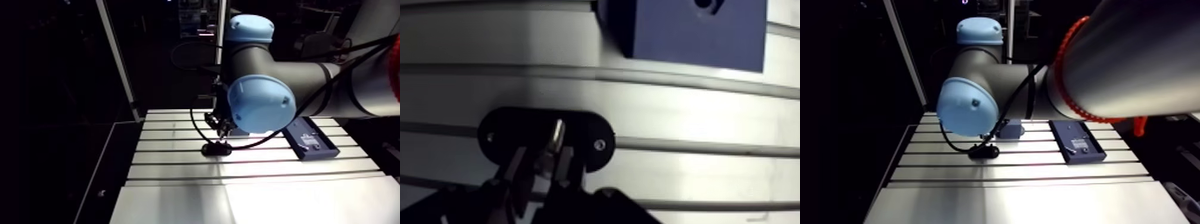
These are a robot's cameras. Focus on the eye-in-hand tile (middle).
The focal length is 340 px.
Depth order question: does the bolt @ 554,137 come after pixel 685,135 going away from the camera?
No.
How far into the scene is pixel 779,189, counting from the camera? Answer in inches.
10.0 inches.
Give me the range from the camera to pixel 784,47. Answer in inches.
9.2 inches.
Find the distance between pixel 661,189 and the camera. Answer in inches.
10.1 inches.
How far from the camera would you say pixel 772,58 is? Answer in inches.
9.3 inches.
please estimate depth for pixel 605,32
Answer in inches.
9.3 inches.
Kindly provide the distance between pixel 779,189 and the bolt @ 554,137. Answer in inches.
7.8 inches.
